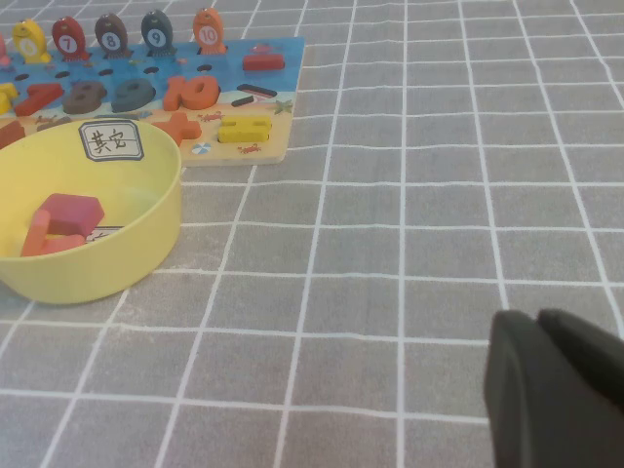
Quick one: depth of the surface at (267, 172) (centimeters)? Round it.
38 cm.

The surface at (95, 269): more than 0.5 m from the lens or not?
No.

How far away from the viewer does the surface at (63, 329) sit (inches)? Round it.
12 in.

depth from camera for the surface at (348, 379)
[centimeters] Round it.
26 cm.

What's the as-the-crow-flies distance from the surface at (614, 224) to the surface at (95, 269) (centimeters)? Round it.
27 cm.

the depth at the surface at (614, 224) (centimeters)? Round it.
31 cm.

